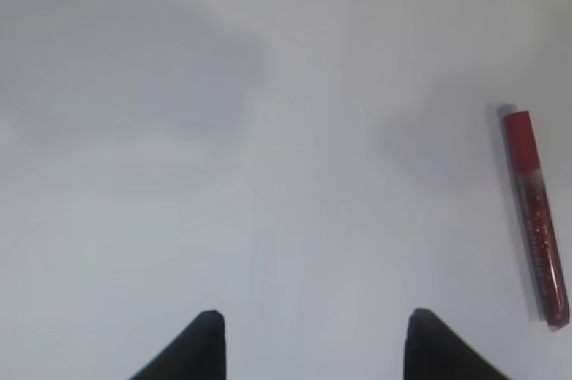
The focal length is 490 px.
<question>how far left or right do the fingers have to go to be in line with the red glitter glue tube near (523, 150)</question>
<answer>Close to 113 mm to the right.</answer>
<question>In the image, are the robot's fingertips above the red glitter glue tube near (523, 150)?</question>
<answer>No.</answer>
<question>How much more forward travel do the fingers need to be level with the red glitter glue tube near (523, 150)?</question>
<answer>That'd be 164 mm.</answer>
